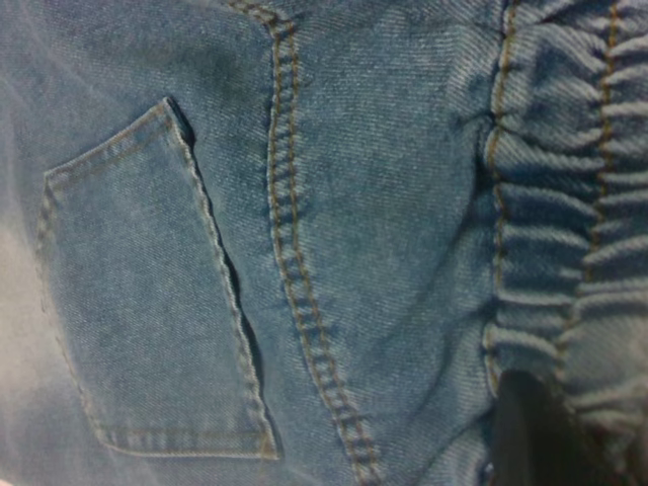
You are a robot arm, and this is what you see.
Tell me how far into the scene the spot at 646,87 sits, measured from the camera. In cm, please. Roughly 12.7cm.
